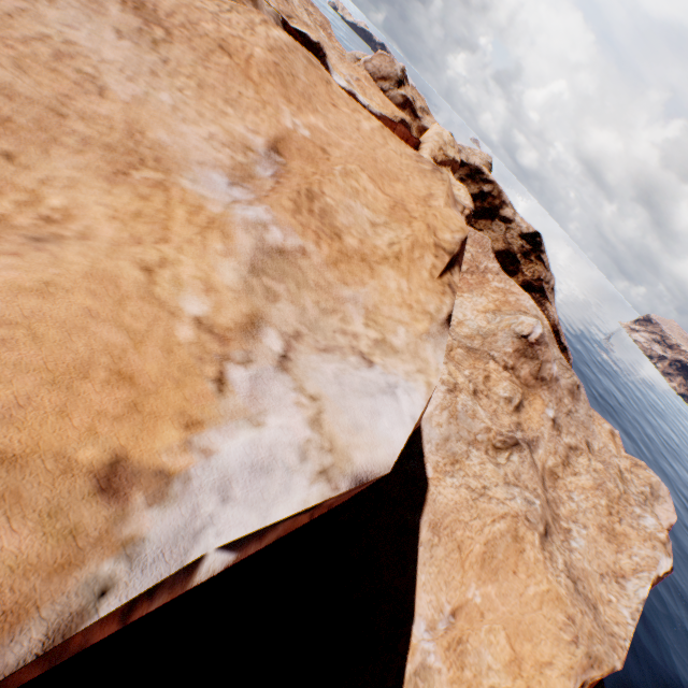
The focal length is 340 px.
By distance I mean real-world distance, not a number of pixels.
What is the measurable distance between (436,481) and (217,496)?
13744 mm

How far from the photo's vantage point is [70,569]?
1.70 metres

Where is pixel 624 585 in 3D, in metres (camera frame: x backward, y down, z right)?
(-15.11, 10.60, 12.30)

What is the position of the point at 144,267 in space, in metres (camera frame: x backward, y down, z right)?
(-3.28, -0.73, -1.90)

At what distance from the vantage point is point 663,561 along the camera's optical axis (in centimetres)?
1656

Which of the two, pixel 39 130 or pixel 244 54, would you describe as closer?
pixel 39 130

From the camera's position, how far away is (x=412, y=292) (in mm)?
5973

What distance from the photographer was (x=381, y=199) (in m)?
6.97

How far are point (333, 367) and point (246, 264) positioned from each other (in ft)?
5.45

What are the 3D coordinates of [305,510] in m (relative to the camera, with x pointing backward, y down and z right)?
(-3.10, 1.49, -0.34)

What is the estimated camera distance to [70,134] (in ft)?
12.7

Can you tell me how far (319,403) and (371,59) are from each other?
5839 centimetres

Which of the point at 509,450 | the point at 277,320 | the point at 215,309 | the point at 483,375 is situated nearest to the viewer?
the point at 215,309

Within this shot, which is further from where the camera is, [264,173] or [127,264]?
[264,173]

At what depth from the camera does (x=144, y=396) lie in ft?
8.48

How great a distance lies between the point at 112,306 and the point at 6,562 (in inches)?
71.6

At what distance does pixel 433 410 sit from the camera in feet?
54.6

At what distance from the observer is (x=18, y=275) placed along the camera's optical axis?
2412mm

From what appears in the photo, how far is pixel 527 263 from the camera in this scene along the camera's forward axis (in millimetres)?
49000

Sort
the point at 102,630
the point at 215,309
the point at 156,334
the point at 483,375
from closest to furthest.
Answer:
1. the point at 102,630
2. the point at 156,334
3. the point at 215,309
4. the point at 483,375

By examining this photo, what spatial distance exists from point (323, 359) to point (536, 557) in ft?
47.7

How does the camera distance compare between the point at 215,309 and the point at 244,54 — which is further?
the point at 244,54

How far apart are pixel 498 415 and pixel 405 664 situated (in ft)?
39.0
